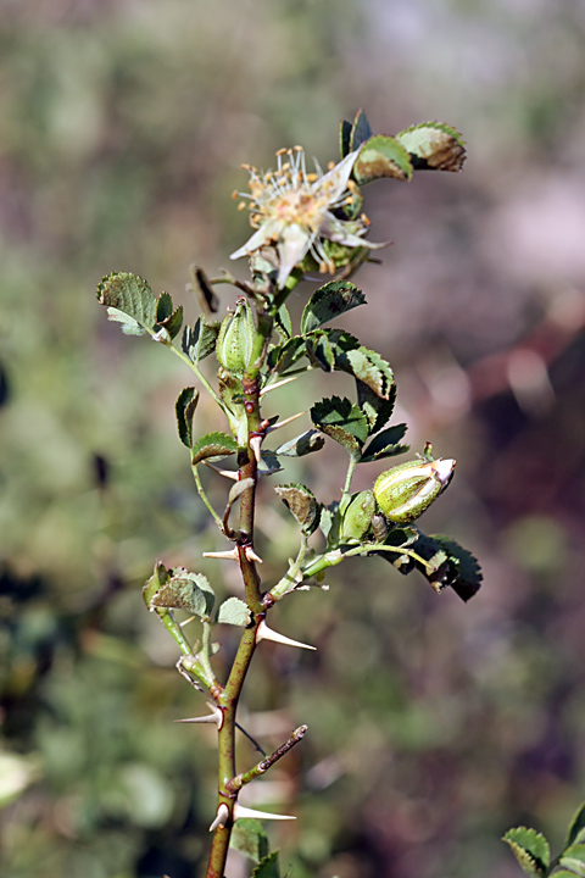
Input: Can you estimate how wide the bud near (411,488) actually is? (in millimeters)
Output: Around 9 millimeters
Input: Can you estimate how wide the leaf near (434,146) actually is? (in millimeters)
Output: Around 8 millimeters
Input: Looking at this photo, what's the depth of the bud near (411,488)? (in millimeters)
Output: Around 199 millimeters
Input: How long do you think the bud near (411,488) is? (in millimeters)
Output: Around 15 millimeters
